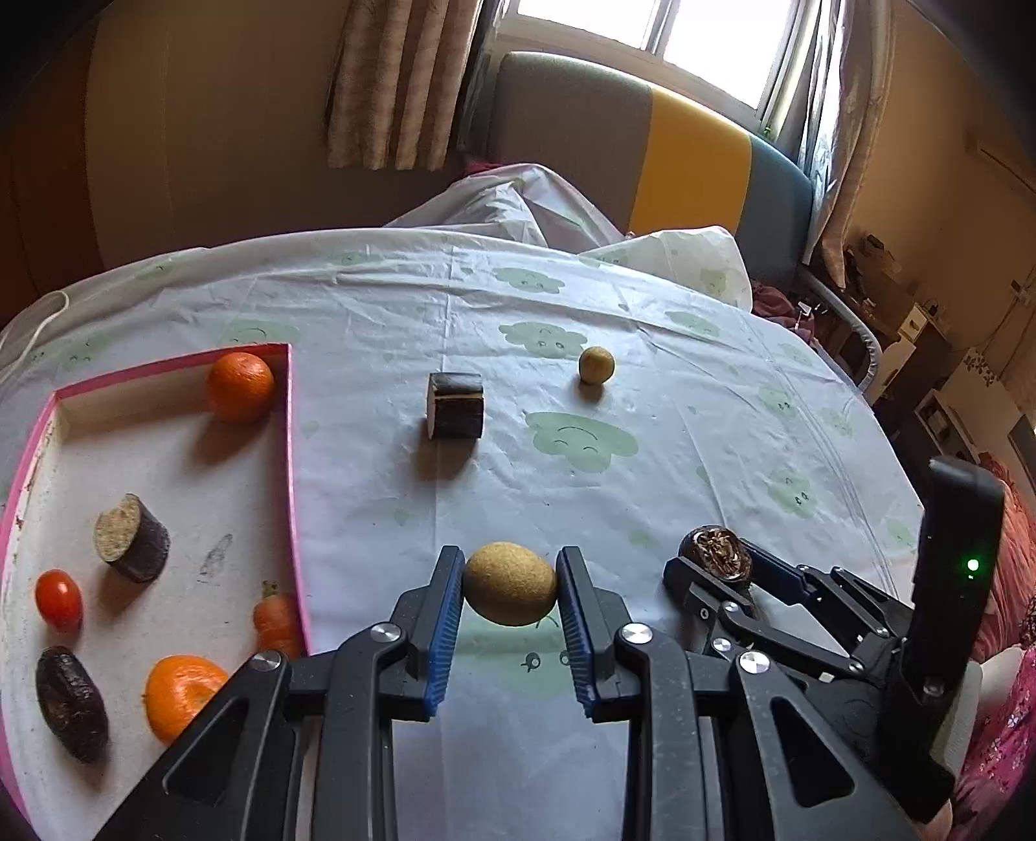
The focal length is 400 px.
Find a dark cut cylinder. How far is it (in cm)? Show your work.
Position in the image: (455, 406)
Edges: (454, 438), (455, 372)
Size in the image = √((455 − 454)² + (438 − 372)²) = 66 px
True size ≈ 3.3 cm
Depth = focal length × true size / size in the image = 400 × 3.3 / 66 = 20.0 cm
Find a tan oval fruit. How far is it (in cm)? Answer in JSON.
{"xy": [510, 592], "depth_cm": 10.6}
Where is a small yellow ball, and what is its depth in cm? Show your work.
Position in the image: (596, 364)
Edges: (597, 345), (597, 388)
Size in the image = 388 − 345 = 43 px
True size ≈ 2.9 cm
Depth = focal length × true size / size in the image = 400 × 2.9 / 43 = 27.0 cm
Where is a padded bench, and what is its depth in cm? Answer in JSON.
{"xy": [648, 149], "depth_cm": 76.2}
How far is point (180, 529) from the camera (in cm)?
13.6
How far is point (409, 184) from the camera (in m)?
0.876
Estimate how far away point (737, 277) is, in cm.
54.8
